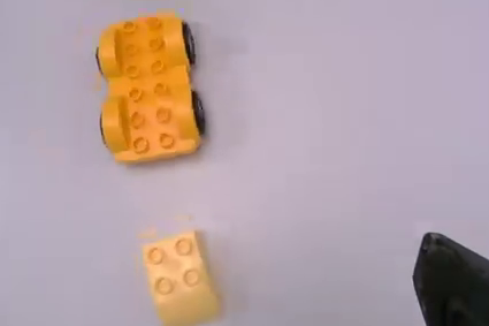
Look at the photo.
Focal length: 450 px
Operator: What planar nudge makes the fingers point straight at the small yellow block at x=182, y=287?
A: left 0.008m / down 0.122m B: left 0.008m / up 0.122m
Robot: A: left 0.008m / down 0.122m
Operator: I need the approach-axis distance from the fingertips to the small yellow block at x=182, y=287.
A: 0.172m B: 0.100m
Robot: B: 0.100m
